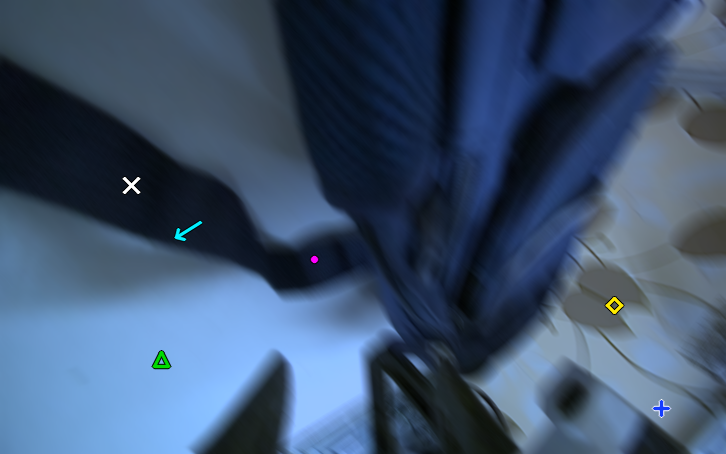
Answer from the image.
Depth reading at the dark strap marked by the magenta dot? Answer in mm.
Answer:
It's about 136 millimetres away.
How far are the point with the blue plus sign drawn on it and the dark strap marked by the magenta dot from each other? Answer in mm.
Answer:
Somewhere around 808 millimetres.
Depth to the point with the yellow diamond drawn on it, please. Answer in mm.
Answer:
Somewhere near 577 millimetres.
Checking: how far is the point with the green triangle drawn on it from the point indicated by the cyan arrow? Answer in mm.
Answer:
Around 63 millimetres, point to point.
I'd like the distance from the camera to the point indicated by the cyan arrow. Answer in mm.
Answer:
Close to 82 millimetres.
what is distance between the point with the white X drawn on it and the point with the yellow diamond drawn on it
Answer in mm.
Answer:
The distance is about 835 millimetres.
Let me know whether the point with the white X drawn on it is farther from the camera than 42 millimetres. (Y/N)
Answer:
Y
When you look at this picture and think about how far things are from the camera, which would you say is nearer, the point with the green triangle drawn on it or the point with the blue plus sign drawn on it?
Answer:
Pretty sure it's the point with the green triangle drawn on it.
